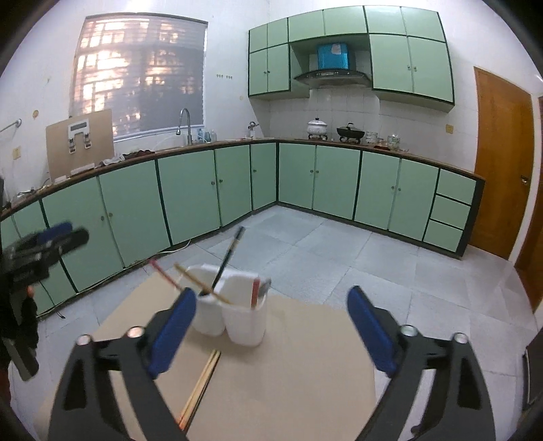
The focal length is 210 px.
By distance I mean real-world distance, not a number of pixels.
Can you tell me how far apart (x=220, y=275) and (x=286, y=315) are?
0.173 metres

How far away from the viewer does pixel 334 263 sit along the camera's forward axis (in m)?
1.437

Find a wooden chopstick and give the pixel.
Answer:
(200,283)

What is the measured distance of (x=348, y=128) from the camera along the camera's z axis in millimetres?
1784

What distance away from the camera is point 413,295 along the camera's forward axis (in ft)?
3.504

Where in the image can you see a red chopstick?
(163,273)

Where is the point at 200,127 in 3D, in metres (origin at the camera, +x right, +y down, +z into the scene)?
(-0.758, -1.112, 1.950)

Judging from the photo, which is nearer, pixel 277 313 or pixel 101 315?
pixel 277 313

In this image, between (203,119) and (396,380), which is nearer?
(396,380)

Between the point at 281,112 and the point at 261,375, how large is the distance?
2.986m

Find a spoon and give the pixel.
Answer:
(264, 287)

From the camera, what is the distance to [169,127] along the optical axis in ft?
5.490

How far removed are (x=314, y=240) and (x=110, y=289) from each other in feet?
5.390

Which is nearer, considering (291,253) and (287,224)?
(291,253)

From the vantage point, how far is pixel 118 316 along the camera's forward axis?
364mm

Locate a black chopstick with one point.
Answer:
(226, 257)

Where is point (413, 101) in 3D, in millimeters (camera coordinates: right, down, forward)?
(1399, -1273, 1397)

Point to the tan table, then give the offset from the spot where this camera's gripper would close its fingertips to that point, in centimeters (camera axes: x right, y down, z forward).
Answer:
(305, 373), offset (5.6, 20.3, 15.8)

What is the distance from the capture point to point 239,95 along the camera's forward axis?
217.9 centimetres

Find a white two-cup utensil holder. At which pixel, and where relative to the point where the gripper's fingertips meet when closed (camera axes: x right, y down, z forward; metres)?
(234, 313), offset (-0.055, 0.085, 0.156)

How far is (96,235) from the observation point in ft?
3.279

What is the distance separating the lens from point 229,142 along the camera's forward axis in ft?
5.487

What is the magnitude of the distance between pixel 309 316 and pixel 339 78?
7.263ft
